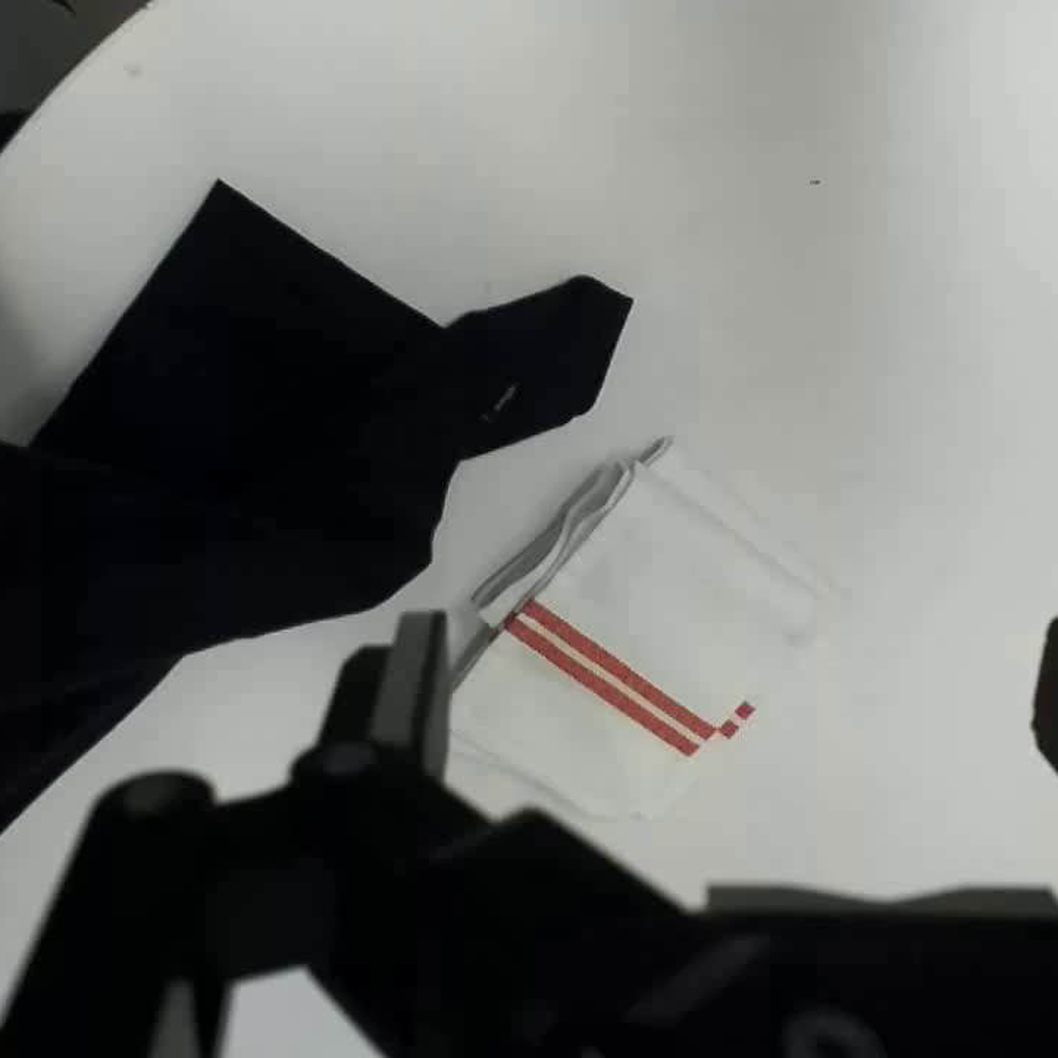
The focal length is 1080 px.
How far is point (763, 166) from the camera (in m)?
0.483
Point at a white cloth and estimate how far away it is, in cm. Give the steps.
Position in the image: (648, 607)
Edges: (508, 766), (756, 521)
Apparent span = sqrt((756 - 508)^2 + (766 - 521)^2) = 349 px
True span ≈ 18.9 cm
Depth = focal length * true span / apparent span = 1080 * 18.9 / 349 = 58.5 cm
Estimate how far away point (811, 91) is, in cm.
47.1
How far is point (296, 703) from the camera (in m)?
0.580
